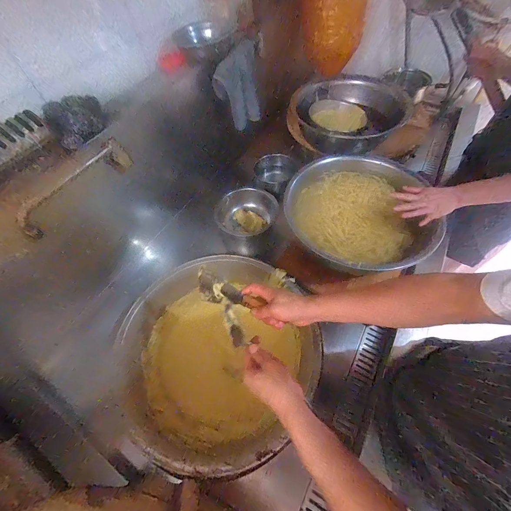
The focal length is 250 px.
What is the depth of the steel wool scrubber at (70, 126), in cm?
49.3
